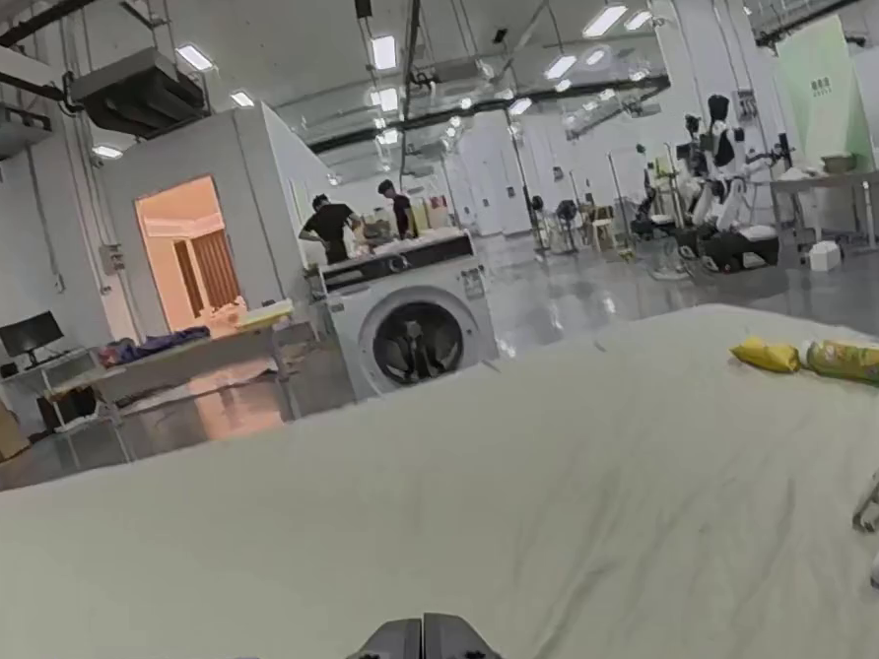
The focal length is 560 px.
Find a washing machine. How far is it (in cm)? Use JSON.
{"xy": [407, 307], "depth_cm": 215.7}
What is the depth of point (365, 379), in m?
2.17
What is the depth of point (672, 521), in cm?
49.6
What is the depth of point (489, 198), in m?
7.85
